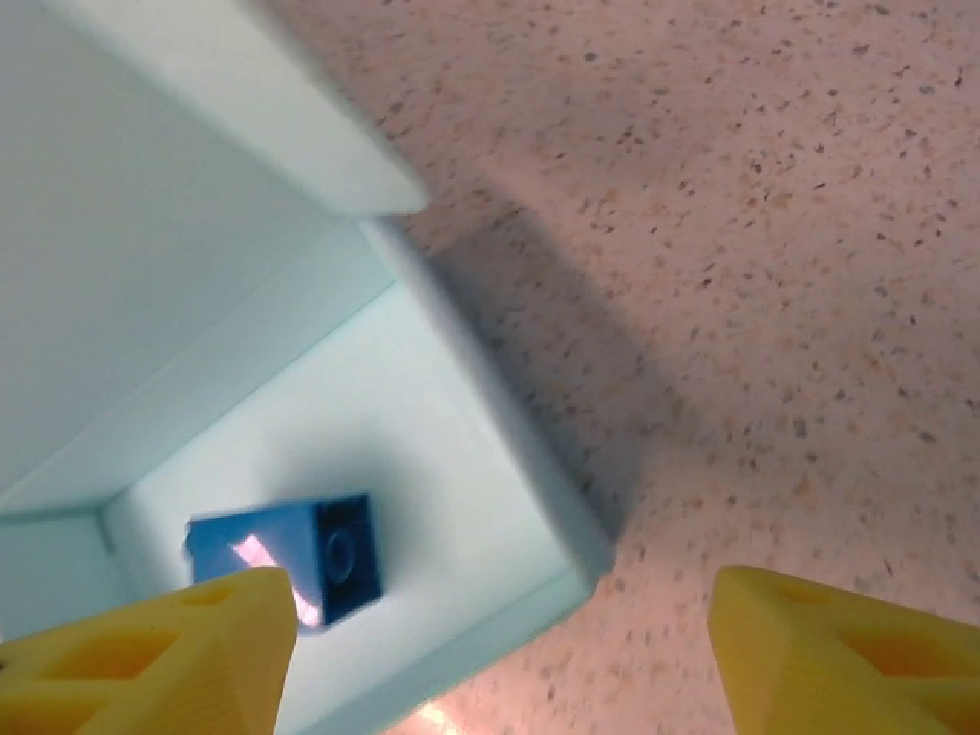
Q1. From the wrist camera view, how far is the small blue cube from the fingertips? Measure in centimetres. Format: JSON
A1. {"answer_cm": 7.6}

